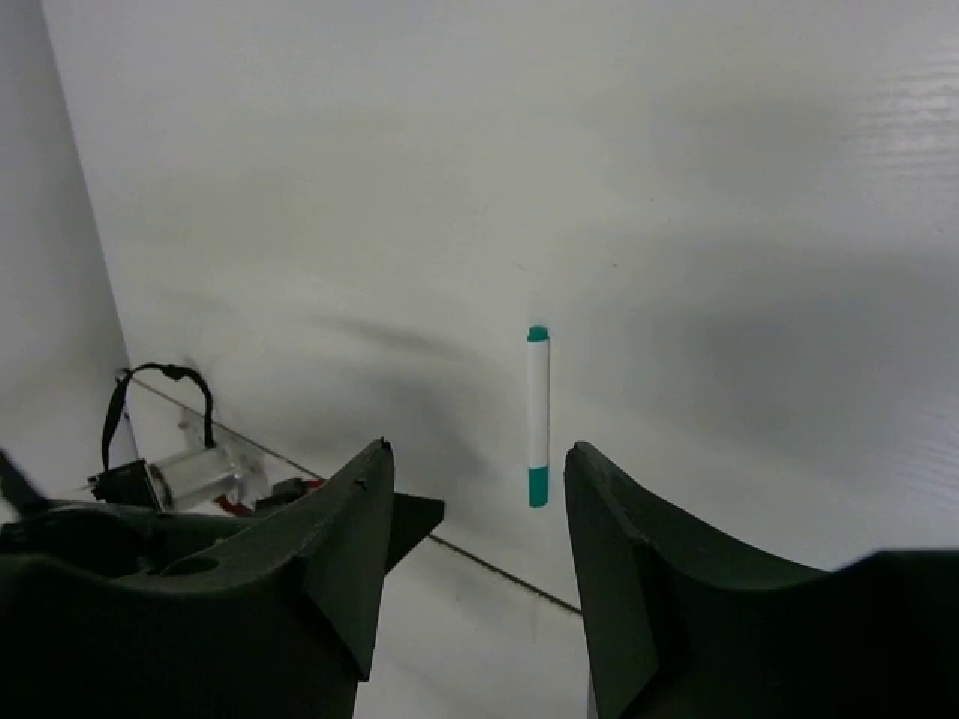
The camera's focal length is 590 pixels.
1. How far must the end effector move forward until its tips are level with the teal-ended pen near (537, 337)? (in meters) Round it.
0.17 meters.
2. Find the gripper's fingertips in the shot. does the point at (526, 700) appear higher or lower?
Lower.
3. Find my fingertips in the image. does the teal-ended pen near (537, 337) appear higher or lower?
Higher.
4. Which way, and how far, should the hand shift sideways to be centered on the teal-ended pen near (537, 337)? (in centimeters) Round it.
3 centimeters right.
